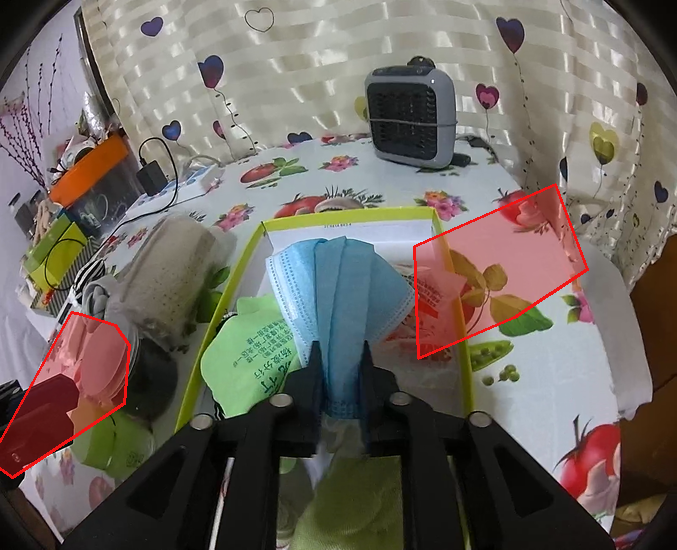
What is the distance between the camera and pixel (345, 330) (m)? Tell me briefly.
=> Roughly 0.100 meters from the viewpoint.
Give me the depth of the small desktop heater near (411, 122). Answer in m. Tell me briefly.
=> That's 0.254 meters.
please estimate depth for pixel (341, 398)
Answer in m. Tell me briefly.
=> I'd estimate 0.093 meters.
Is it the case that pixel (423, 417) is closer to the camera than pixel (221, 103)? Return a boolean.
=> true
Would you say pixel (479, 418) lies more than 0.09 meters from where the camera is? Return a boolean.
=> false
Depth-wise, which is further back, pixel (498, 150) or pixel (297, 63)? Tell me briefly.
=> pixel (498, 150)
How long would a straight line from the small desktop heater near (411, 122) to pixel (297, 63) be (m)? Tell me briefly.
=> 0.234 meters or so.
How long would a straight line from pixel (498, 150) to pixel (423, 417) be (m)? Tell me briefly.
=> Around 0.500 meters.
